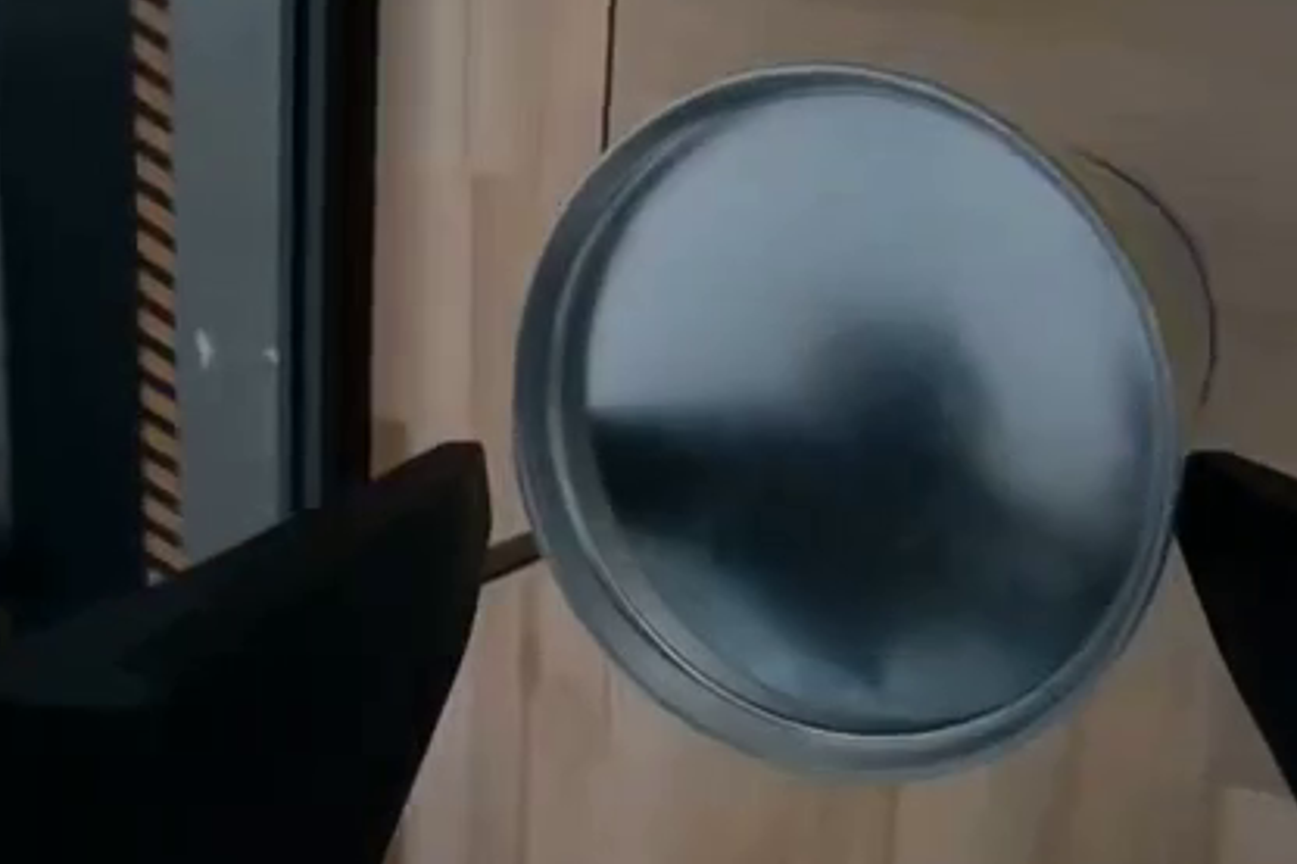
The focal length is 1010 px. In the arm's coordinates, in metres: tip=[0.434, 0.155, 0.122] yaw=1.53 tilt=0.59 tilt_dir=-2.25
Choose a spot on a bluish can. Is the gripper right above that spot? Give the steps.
Bluish can: pixel (852, 394)
Spot straight below the gripper: (861, 504)
Gap right in the image ≈ 0.001 m
Gap up in the image ≈ 0.012 m
Image right, in the arm's axes = (cos(yaw), sin(yaw)) = (cos(1.53), sin(1.53)) = (0.041, 0.999)
Image up, in the arm's axes = (-sin(yaw), cos(yaw)) = (-0.999, 0.041)
Move = gap right × image right + gap up × image up = 0.001 × (0.041, 0.999) + 0.012 × (-0.999, 0.041) = (-0.012, 0.001) m
Goal = tip + move = (0.434, 0.155) + (-0.012, 0.001) = (0.422, 0.156) m
Length of the move = √((-0.012)² + 0.001²) = 0.012 m
Lined up (within 0.02 m)? 0.012 < 0.02, so yes
